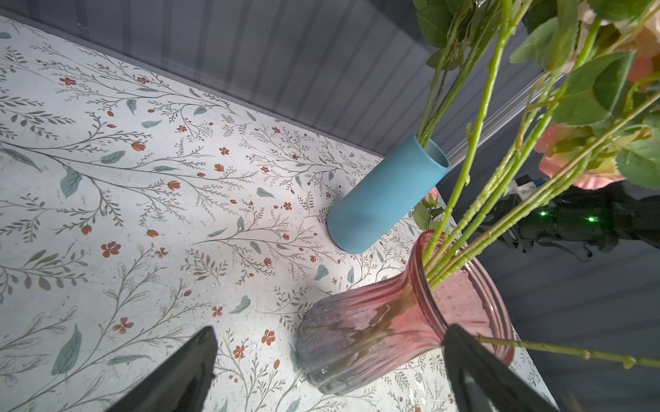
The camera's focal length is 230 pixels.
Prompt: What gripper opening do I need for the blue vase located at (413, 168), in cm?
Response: 8.3 centimetres.

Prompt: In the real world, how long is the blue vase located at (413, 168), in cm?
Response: 22.2 centimetres.

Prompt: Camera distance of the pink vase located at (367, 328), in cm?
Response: 21.9 centimetres.

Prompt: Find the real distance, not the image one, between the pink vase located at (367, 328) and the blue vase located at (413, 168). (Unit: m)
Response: 0.195 metres.

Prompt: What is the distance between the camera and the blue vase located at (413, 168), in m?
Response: 0.309 metres.

